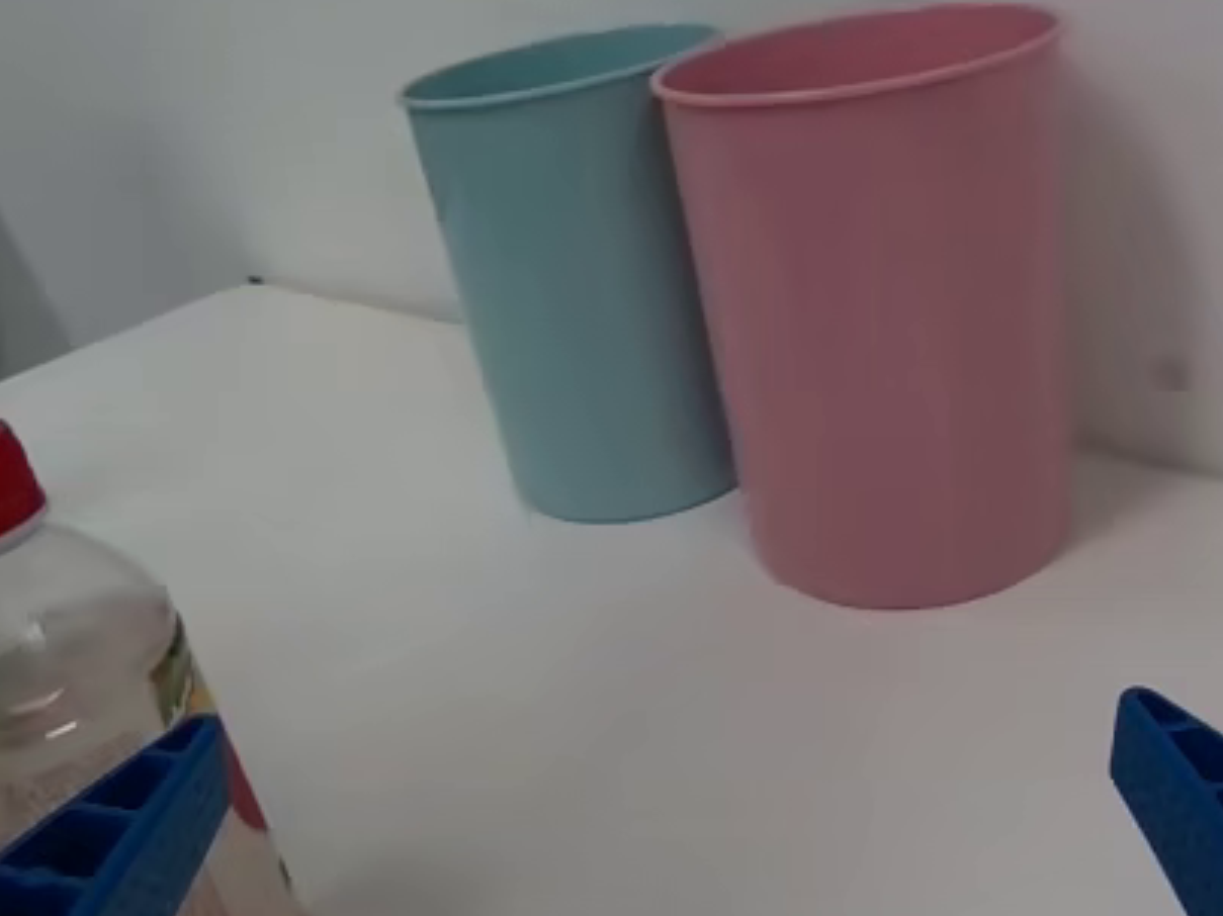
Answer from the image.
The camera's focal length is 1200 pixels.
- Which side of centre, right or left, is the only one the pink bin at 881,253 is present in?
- right
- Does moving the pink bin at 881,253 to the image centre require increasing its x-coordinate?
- no
